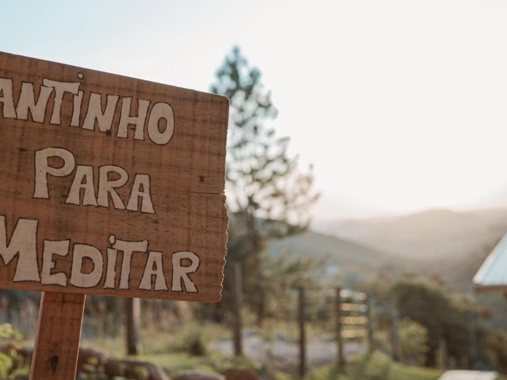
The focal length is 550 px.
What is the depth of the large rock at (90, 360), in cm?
546.9
